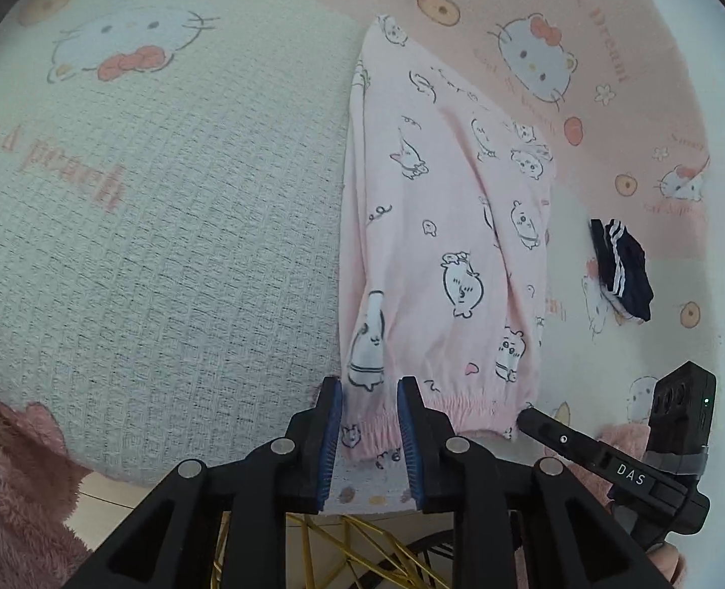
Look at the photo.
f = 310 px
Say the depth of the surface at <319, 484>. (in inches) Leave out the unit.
2.7
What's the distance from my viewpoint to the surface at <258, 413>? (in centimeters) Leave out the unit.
12.6
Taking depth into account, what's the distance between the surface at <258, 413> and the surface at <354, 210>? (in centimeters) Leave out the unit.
11.5
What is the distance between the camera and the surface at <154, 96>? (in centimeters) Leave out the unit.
12.3
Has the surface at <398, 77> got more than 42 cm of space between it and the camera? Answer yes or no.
no
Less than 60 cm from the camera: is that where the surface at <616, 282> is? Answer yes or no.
yes
